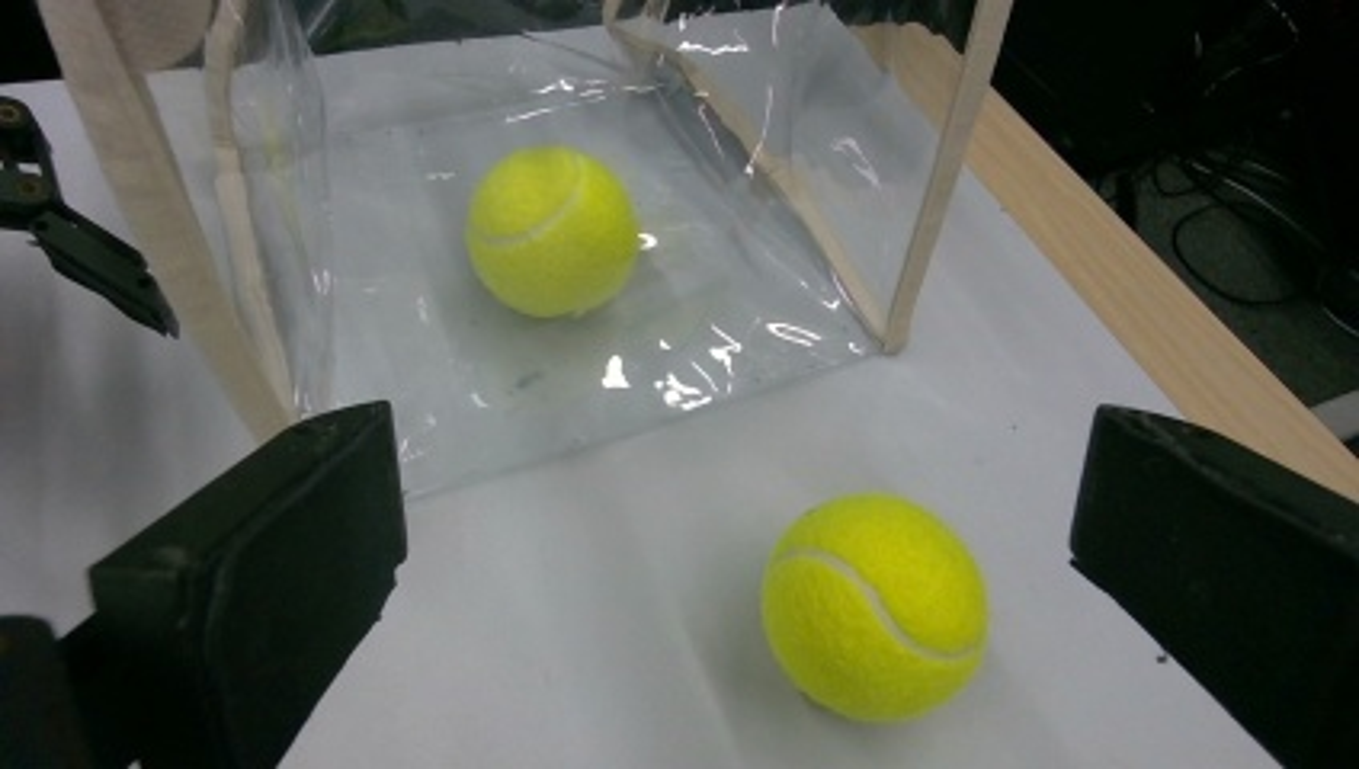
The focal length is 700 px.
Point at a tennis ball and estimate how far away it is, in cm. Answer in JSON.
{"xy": [876, 587], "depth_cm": 18.6}
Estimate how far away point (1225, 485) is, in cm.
6.9
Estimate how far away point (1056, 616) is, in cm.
25.4
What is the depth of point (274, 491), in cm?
6.5
